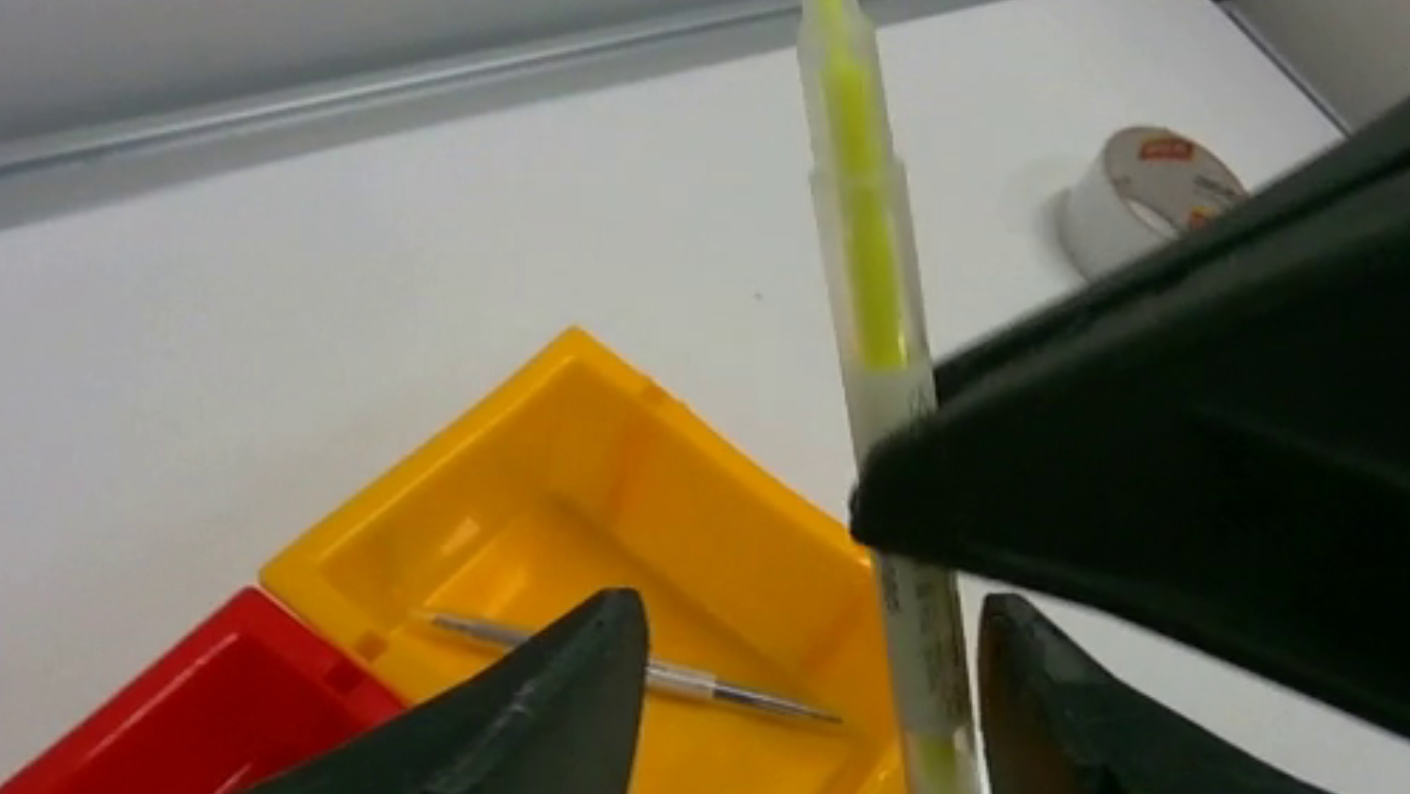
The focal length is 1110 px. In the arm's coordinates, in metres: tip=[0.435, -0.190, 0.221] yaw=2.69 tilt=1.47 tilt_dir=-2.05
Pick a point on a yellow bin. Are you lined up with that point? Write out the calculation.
Yellow bin: pixel (575, 484)
Where the gripper would land if lowered vertically: (805, 613)
Gap right in the image ≈ -0.030 m
Gap up in the image ≈ 0.142 m
Image right, in the arm's axes = (cos(yaw), sin(yaw)) = (cos(2.69), sin(2.69)) = (-0.900, 0.436)
Image up, in the arm's axes = (-sin(yaw), cos(yaw)) = (-0.436, -0.900)
Move = gap right * image right + gap up * image up = -0.030 * (-0.900, 0.436) + 0.142 * (-0.436, -0.900) = (-0.035, -0.141) m
New position = tip + move = (0.435, -0.190) + (-0.035, -0.141) = (0.400, -0.331) m
Distance to move = sqrt((-0.035)^2 + (-0.141)^2) = 0.145 m
Lined up (within 0.02 m)? 0.145 >= 0.02, so no
